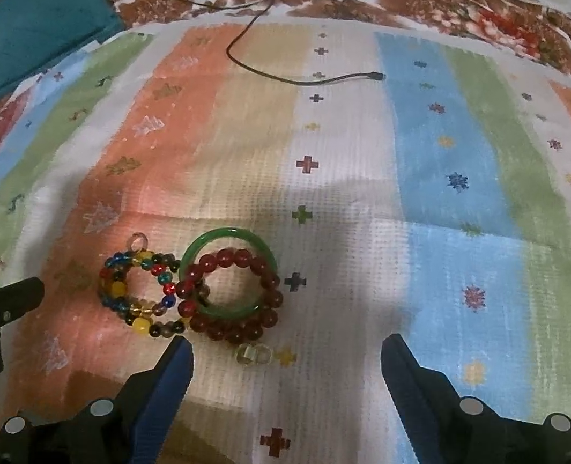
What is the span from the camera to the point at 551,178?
0.288 m

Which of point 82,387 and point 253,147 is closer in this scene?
point 82,387

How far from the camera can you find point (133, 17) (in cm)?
56.9

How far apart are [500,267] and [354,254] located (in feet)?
0.417

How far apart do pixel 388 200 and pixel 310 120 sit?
0.413 feet

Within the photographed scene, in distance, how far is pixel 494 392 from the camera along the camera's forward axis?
0.181 meters

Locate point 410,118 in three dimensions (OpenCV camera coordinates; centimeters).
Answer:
(13.7, -12.8, 33.1)

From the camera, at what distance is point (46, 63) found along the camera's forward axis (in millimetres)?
496

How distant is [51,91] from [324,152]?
0.506m

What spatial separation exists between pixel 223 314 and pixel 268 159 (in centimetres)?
15.0

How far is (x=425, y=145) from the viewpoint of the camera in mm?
307

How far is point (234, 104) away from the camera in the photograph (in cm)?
35.6

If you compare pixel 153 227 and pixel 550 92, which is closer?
pixel 153 227

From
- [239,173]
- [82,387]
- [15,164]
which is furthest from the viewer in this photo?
[15,164]

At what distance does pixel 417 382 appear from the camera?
0.083 metres

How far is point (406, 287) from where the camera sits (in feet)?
0.744

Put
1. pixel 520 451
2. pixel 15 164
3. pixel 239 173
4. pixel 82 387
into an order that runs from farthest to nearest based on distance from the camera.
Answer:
pixel 15 164 → pixel 239 173 → pixel 82 387 → pixel 520 451

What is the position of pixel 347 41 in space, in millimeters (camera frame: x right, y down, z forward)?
(91, -291, 436)

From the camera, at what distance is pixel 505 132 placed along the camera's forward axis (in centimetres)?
32.7

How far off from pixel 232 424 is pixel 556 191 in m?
0.394

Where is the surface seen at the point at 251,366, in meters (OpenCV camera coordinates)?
(-0.023, 0.089, 0.207)

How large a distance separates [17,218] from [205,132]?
24.1 centimetres

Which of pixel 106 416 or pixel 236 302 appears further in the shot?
pixel 236 302
